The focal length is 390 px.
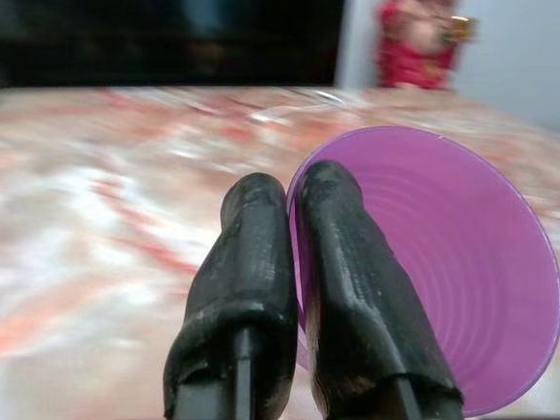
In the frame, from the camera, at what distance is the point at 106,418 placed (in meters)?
0.193

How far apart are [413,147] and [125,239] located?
267 mm

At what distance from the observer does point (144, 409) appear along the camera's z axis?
0.199 m

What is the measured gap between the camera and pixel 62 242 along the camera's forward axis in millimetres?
310

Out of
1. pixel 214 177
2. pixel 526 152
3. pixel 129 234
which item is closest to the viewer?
pixel 129 234

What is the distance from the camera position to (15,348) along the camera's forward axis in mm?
223

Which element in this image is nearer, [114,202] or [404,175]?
[404,175]

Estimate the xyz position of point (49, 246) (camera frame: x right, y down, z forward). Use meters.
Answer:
(-0.183, 0.029, 0.306)

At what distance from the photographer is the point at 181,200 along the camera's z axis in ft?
1.252

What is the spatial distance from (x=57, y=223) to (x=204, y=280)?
0.318 m

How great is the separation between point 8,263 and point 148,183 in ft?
0.503

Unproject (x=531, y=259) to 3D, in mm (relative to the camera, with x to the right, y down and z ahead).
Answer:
(68, 14, 108)

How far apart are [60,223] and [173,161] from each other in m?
0.157

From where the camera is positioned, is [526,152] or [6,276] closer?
[6,276]

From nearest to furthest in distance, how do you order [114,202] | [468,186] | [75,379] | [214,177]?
[468,186] < [75,379] < [114,202] < [214,177]

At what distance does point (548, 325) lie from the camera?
96 millimetres

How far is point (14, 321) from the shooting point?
9.43 inches

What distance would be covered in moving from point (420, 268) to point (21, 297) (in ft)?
0.837

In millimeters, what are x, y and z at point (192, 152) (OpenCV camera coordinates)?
(-110, -72, 487)

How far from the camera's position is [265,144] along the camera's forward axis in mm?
532

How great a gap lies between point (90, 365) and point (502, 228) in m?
0.216

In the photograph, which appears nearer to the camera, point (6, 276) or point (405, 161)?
point (405, 161)

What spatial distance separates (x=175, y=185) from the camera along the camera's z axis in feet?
1.334
